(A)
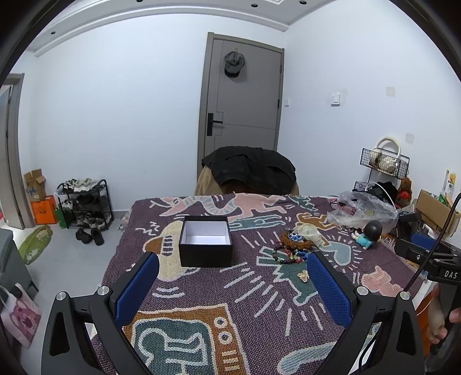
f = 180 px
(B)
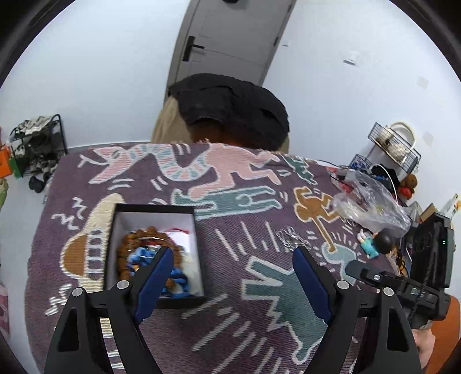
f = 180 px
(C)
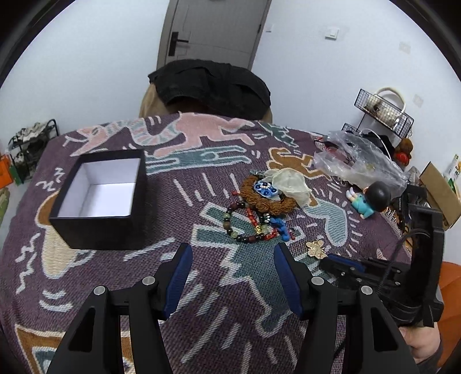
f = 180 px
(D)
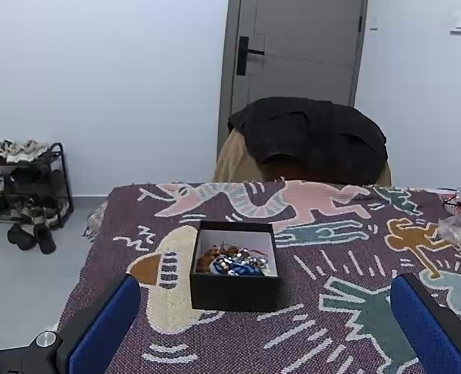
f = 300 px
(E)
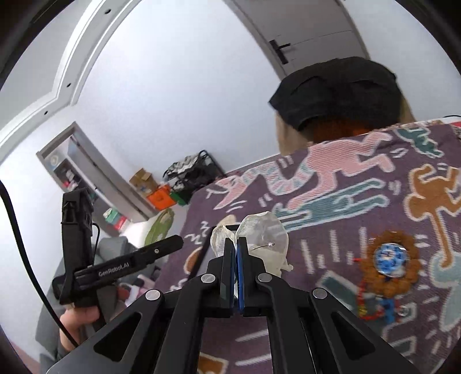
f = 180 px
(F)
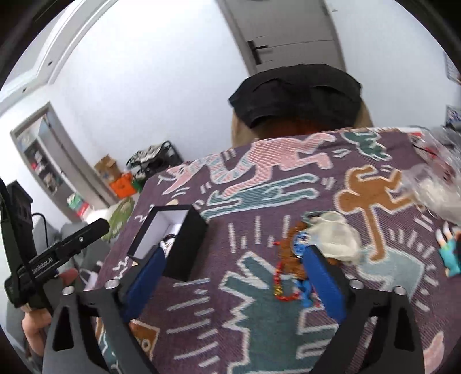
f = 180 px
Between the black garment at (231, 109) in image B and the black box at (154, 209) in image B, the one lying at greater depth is the black garment.
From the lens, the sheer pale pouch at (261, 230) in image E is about 6.1 inches away.
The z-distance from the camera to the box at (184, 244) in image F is 10.3 inches.
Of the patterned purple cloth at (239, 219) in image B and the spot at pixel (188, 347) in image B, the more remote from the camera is the patterned purple cloth at (239, 219) in image B.
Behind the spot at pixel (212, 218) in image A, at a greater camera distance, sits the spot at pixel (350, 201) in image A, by 5.1 inches.
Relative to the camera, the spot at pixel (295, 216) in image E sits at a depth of 12.0 inches.
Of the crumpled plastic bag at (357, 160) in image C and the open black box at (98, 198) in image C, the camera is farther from the crumpled plastic bag.
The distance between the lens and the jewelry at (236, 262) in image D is 15.3 inches.
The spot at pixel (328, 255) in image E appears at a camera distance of 8.6 inches.
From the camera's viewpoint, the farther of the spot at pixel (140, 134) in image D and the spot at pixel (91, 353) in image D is the spot at pixel (140, 134) in image D.
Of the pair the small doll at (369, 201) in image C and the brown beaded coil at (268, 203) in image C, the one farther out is the small doll.
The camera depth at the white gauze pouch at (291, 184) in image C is 10.2 inches.
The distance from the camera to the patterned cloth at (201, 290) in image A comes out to 11.4 inches.
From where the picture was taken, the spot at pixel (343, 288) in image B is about 2.6 inches away.
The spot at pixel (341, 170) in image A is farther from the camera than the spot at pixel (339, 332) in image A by 35.2 inches.
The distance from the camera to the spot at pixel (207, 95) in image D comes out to 69.2 inches.
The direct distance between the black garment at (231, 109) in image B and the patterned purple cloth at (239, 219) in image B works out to 17.3 inches.
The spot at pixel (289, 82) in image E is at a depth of 19.8 inches.
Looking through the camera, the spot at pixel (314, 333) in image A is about 8.1 inches away.
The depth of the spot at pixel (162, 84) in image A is 53.9 inches.
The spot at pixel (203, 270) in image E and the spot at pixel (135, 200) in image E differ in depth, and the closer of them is the spot at pixel (203, 270) in image E.
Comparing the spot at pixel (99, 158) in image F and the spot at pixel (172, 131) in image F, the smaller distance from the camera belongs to the spot at pixel (172, 131) in image F.
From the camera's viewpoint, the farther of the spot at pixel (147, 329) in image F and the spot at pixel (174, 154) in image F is the spot at pixel (174, 154) in image F.
